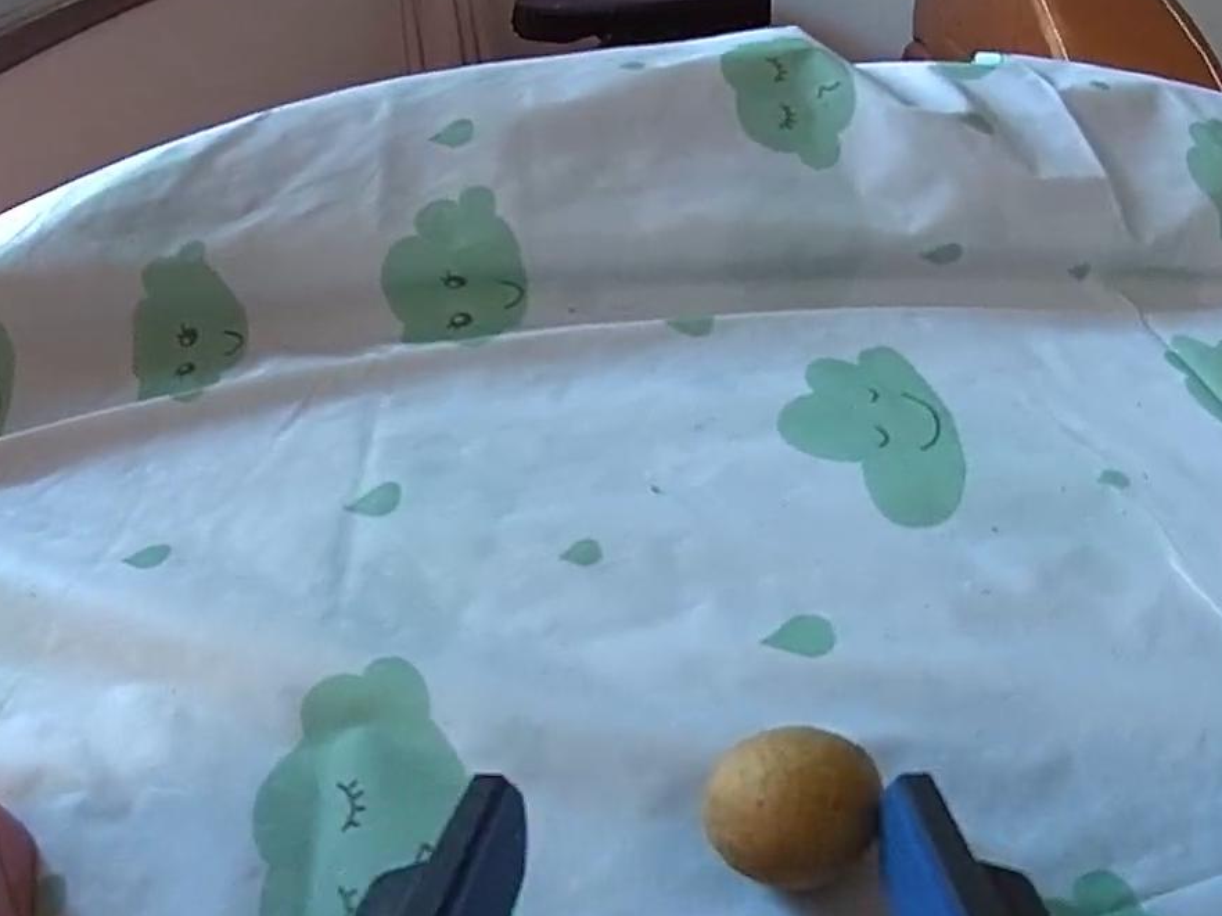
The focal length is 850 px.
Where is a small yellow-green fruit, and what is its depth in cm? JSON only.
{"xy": [789, 805], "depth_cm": 11.8}
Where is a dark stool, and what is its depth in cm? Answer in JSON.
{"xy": [626, 4], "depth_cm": 148.6}
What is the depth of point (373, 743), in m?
0.15
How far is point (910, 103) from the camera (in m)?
0.24
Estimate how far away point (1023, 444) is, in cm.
19.9
